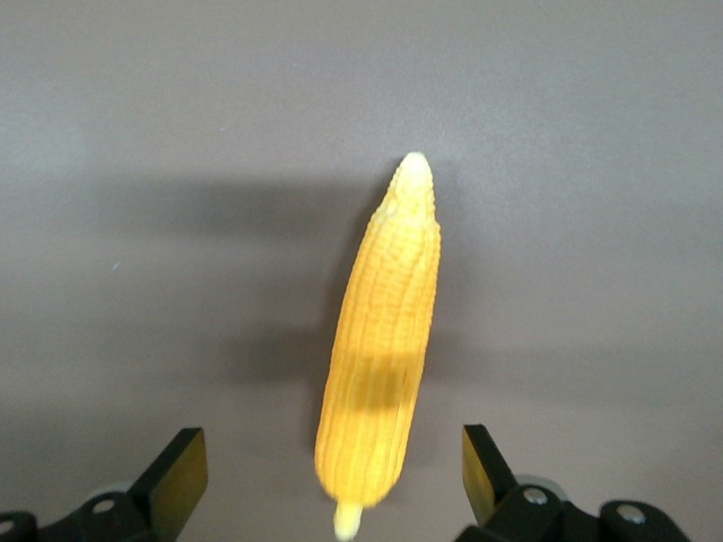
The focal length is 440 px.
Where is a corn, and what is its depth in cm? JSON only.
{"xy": [385, 318], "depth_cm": 20.8}
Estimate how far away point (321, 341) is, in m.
0.253
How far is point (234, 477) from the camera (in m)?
0.273
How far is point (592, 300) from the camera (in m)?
0.242
